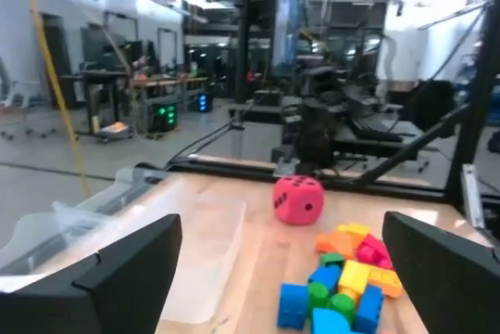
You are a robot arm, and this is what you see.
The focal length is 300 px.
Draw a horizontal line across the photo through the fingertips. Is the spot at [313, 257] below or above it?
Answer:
below
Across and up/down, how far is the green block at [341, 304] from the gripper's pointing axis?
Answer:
right by 9.1 centimeters, down by 20.7 centimeters
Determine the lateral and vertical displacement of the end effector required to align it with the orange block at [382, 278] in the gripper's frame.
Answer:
right by 16.8 centimeters, down by 22.5 centimeters
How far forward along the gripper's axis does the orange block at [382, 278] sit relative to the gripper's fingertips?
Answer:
roughly 23.9 centimeters
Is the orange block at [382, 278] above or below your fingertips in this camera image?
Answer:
below
